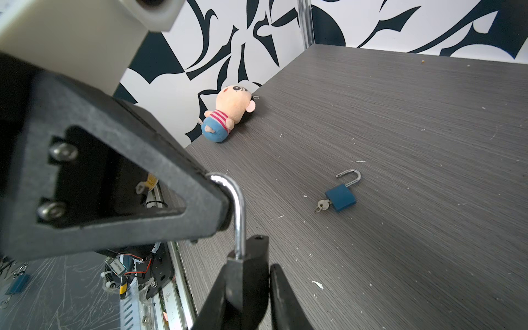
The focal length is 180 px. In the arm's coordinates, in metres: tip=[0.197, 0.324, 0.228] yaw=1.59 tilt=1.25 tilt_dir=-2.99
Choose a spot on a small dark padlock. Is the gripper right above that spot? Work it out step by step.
Small dark padlock: pixel (234, 278)
Going straight down, the gripper lands at: (249, 272)
Offset right in the picture ~ 0.005 m (measured in the arm's xy plane; from this camera angle, the point appears left of the landing spot)
Offset up in the picture ~ -0.009 m
Picture right, in the arm's axes = (cos(yaw), sin(yaw)) = (cos(1.59), sin(1.59)) = (-0.019, 1.000)
Picture up, in the arm's axes = (-sin(yaw), cos(yaw)) = (-1.000, -0.019)
Move = offset right * picture right + offset up * picture up = 0.005 * (-0.019, 1.000) + (-0.009) * (-1.000, -0.019) = (0.009, 0.005) m
Goal = tip + move = (0.197, 0.324) + (0.009, 0.005) = (0.206, 0.329) m
Length of the move = sqrt(0.009**2 + 0.005**2) = 0.010 m
Lined up (within 0.02 m)? 0.010 < 0.02, so yes
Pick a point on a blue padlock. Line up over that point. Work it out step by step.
Blue padlock: pixel (341, 197)
Going straight down, the gripper lands at: (249, 272)
Offset right in the picture ~ 0.084 m
Offset up in the picture ~ 0.146 m
Picture right, in the arm's axes = (cos(yaw), sin(yaw)) = (cos(1.59), sin(1.59)) = (-0.019, 1.000)
Picture up, in the arm's axes = (-sin(yaw), cos(yaw)) = (-1.000, -0.019)
Move = offset right * picture right + offset up * picture up = 0.084 * (-0.019, 1.000) + 0.146 * (-1.000, -0.019) = (-0.148, 0.081) m
Goal = tip + move = (0.197, 0.324) + (-0.148, 0.081) = (0.049, 0.405) m
Length of the move = sqrt((-0.148)**2 + 0.081**2) = 0.169 m
Already lined up (within 0.02 m)? 0.169 >= 0.02, so no
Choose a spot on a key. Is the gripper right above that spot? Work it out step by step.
Key: pixel (322, 205)
Going straight down, the gripper lands at: (249, 272)
Offset right in the picture ~ 0.052 m
Offset up in the picture ~ 0.146 m
Picture right, in the arm's axes = (cos(yaw), sin(yaw)) = (cos(1.59), sin(1.59)) = (-0.019, 1.000)
Picture up, in the arm's axes = (-sin(yaw), cos(yaw)) = (-1.000, -0.019)
Move = offset right * picture right + offset up * picture up = 0.052 * (-0.019, 1.000) + 0.146 * (-1.000, -0.019) = (-0.147, 0.049) m
Goal = tip + move = (0.197, 0.324) + (-0.147, 0.049) = (0.050, 0.373) m
Length of the move = sqrt((-0.147)**2 + 0.049**2) = 0.155 m
Lined up (within 0.02 m)? 0.155 >= 0.02, so no
